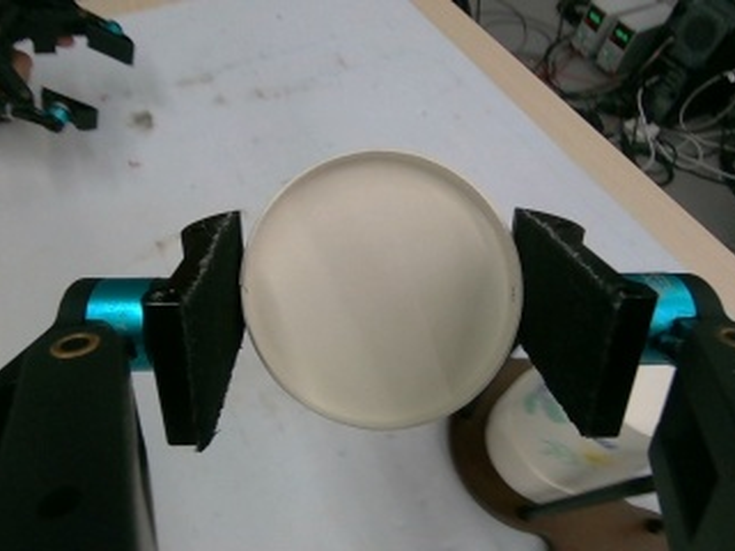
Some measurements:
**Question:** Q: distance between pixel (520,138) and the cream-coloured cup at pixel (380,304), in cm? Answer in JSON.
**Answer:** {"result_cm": 41.8}

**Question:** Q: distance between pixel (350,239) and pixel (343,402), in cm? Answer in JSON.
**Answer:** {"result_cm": 3.2}

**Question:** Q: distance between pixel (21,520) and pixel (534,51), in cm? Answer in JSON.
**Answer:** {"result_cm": 194.4}

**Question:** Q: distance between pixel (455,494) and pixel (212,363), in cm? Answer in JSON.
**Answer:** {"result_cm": 25.6}

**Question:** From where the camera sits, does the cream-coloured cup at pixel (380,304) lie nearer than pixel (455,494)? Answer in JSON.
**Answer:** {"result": true}

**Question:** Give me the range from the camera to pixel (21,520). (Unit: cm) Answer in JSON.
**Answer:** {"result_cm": 4.3}

